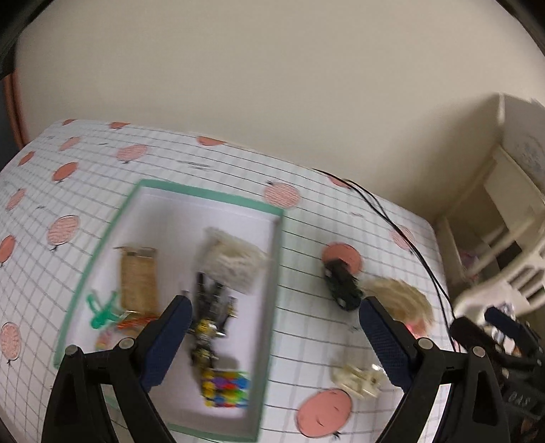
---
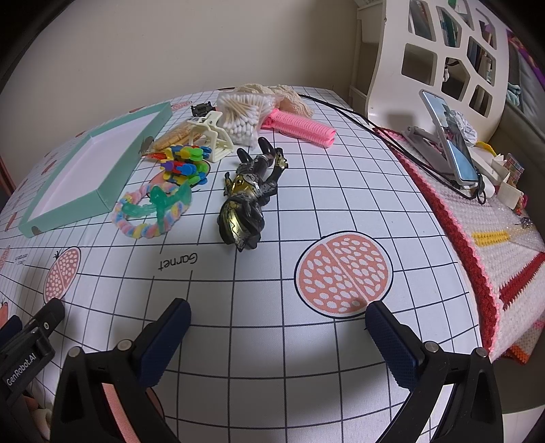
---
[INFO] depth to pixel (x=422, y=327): 95mm.
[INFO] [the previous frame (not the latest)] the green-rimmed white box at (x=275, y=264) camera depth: 278mm.
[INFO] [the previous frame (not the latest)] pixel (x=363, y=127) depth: 396mm.
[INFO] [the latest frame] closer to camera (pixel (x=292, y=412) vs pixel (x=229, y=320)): Pixel (x=292, y=412).
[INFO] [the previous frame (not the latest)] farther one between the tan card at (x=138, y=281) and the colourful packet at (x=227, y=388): The tan card.
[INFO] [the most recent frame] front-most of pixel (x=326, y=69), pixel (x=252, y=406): Pixel (x=252, y=406).
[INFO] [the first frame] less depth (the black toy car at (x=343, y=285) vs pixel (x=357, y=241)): The black toy car at (x=343, y=285).
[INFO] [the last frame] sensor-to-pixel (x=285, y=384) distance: 85mm.
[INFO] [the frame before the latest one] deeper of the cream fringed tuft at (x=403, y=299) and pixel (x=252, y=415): The cream fringed tuft at (x=403, y=299).
